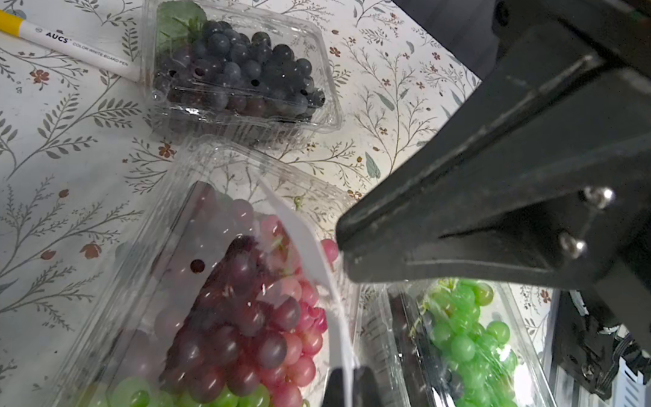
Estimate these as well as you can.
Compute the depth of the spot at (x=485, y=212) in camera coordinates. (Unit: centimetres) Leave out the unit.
8.9
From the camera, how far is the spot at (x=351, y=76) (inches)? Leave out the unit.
20.2
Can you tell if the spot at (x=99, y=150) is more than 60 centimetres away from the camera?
No.
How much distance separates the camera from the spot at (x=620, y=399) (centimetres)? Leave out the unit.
44.0
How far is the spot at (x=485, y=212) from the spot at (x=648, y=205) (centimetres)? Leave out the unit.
4.1
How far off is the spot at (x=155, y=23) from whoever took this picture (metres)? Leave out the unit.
0.343
